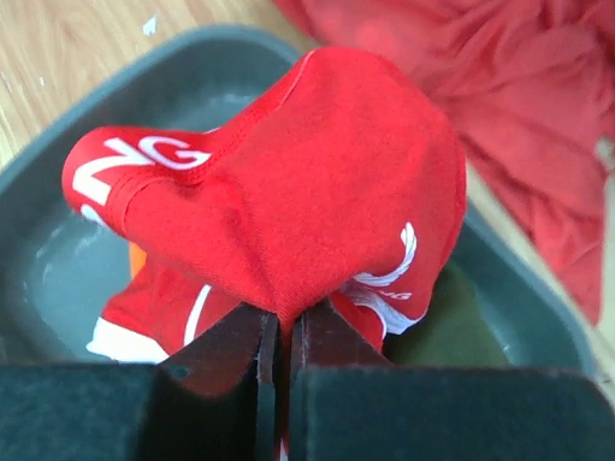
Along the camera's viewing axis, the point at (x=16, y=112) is 35.6 centimeters out.
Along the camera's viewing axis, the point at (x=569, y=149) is 37.6 centimeters out.
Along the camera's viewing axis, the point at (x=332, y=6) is 28.7 centimeters out.
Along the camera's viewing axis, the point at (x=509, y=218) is 34.0 centimeters out.
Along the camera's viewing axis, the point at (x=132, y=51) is 37.5 centimeters out.
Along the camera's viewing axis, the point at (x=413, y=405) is 3.3 centimeters out.
